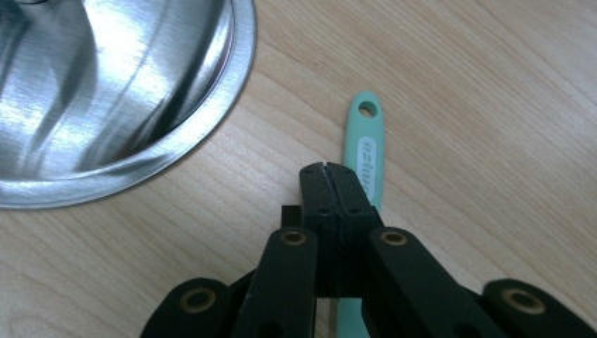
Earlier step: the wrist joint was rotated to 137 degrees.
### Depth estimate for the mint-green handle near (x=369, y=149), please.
116 millimetres.

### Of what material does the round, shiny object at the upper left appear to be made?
It appears to be made of metal.

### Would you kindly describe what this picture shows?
The picture shows a black gripper positioned over a mint-green handle on a wood-grain surface, with part of a round, shiny object at the upper left.

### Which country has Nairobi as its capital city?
Nairobi is the capital city of Kenya.

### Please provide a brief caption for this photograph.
Robot gripper above a tabletop

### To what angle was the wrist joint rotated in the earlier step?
137 degrees

